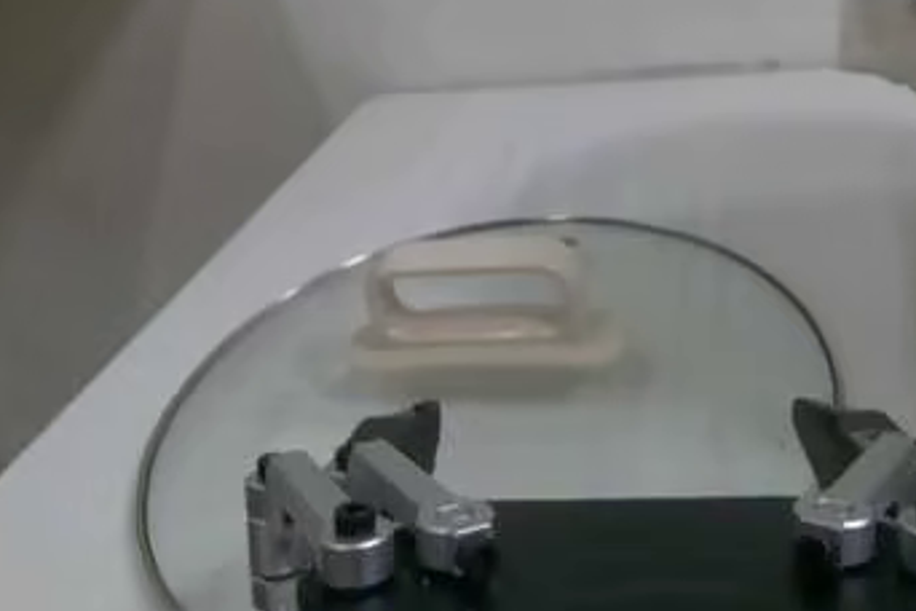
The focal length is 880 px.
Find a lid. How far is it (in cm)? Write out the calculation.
Position in the image: (561, 373)
Opposite edges: (143, 476), (810, 318)
Span in the image = √((810 − 143)² + (476 − 318)²) = 685 px
Real span ≈ 28.6 cm
Depth = focal length × real span / span in the image = 880 × 28.6 / 685 = 36.7 cm
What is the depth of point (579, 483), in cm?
32.0
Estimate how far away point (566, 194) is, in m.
0.531
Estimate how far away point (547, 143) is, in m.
0.606
